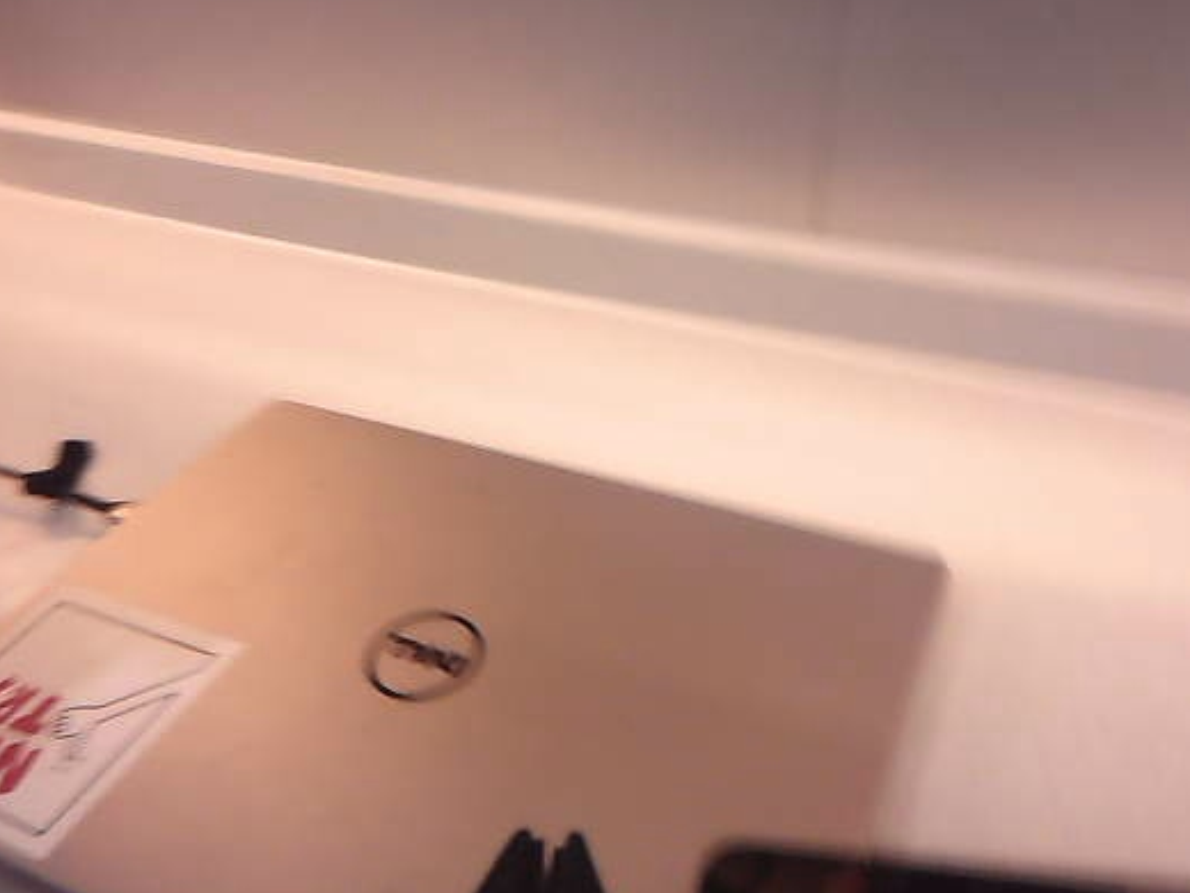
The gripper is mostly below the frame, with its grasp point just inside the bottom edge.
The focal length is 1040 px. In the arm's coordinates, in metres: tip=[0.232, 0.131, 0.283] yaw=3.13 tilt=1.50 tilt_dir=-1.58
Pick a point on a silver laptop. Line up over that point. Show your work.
Silver laptop: at (369, 649)
Going straight down, the gripper lands: below the picture
Gap right in the picture: about -0.098 m
Gap up in the picture: about 0.206 m
Picture right, in the arm's axes = (cos(yaw), sin(yaw)) = (cos(3.13), sin(3.13)) = (-1.000, 0.012)
Picture up, in the arm's axes = (-sin(yaw), cos(yaw)) = (-0.012, -1.000)
Move = gap right * picture right + gap up * picture up = -0.098 * (-1.000, 0.012) + 0.206 * (-0.012, -1.000) = (0.096, -0.207) m
Goal = tip + move = (0.232, 0.131) + (0.096, -0.207) = (0.328, -0.076) m
Distance to move = sqrt(0.096^2 + (-0.207)^2) = 0.228 m
Lined up already (within 0.02 m)? 0.228 >= 0.02, so no
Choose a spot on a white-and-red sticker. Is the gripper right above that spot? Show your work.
White-and-red sticker: at (49, 717)
Going straight down, the gripper lands: below the picture
Gap right in the picture: about -0.201 m
Gap up in the picture: about 0.178 m
Picture right, in the arm's axes = (cos(yaw), sin(yaw)) = (cos(3.13), sin(3.13)) = (-1.000, 0.012)
Picture up, in the arm's axes = (-sin(yaw), cos(yaw)) = (-0.012, -1.000)
Move = gap right * picture right + gap up * picture up = -0.201 * (-1.000, 0.012) + 0.178 * (-0.012, -1.000) = (0.199, -0.180) m
Goal = tip + move = (0.232, 0.131) + (0.199, -0.180) = (0.431, -0.049) m
Distance to move = sqrt(0.199^2 + (-0.180)^2) = 0.268 m
Lined up (within 0.02 m)? 0.268 >= 0.02, so no
